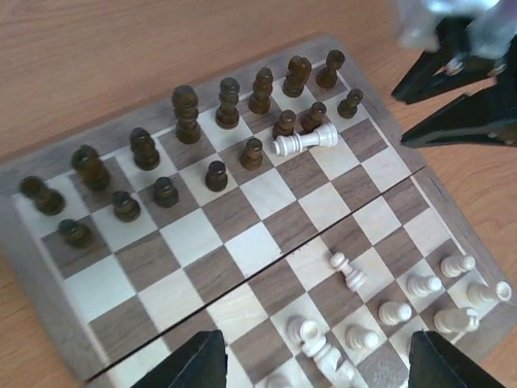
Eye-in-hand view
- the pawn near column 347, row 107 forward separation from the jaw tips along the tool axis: 247 millimeters
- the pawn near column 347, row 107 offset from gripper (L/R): 23 millimeters to the right
